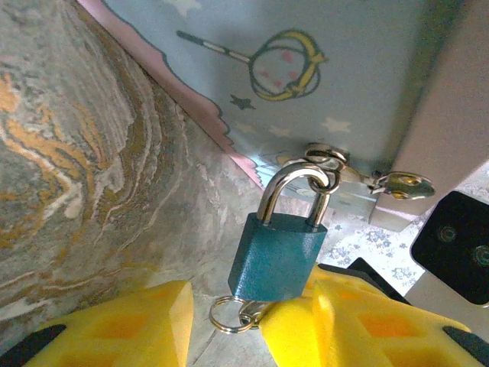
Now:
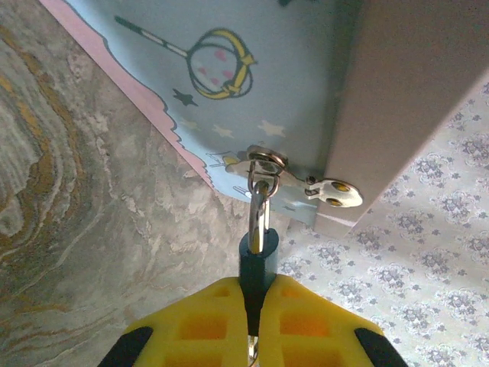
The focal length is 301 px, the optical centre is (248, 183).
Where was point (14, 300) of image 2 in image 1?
[120, 254]
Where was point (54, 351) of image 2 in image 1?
hidden
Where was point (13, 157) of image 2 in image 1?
[116, 117]
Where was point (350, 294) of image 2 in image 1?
[404, 278]
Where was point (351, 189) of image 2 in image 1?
moved
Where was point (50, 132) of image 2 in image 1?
[141, 95]
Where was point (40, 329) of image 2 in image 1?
[139, 285]
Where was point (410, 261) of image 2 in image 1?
hidden
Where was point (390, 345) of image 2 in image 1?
on the gripper
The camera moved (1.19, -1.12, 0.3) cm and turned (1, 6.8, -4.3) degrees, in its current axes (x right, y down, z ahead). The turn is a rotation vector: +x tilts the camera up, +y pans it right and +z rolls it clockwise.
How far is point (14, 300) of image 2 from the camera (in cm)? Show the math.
Same point in image 1: (120, 254)
Lens distortion: small
Corrected for the turn = (120, 254) rotated by (-1, -6.8, 4.3) degrees = (69, 252)
Shift in x = 69 - 14 = 55 px
Pixels from centre = 69 - 248 = -179 px
Depth = (focal length * move right - pixels from centre * move ahead) / shift = (301 * 1.19 - (-179) * 0.3) / 55 = (358.19 - (-53.7)) / 55 = 411.89 / 55 = 7.5 cm
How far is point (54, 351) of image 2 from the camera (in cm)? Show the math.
Same point in image 1: hidden, so can't triangulate
Depth by eye ≈ 9.1 cm
